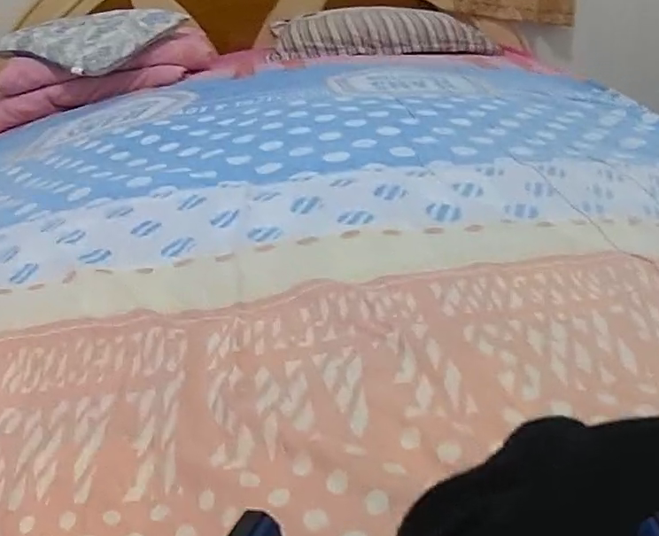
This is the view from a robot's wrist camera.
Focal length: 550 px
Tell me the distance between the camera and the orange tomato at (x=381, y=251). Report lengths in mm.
I can't answer that: there isn't an orange tomato in the photo.
what is distance between the bed at (x=118, y=478) and pixel (x=407, y=186)
Report lengths in mm.
roughly 374 millimeters
For this image, determine the depth of pixel (x=327, y=449). Report lengths in mm.
roughly 233 millimeters
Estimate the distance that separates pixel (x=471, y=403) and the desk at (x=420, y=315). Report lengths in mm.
I can't spot any desk.
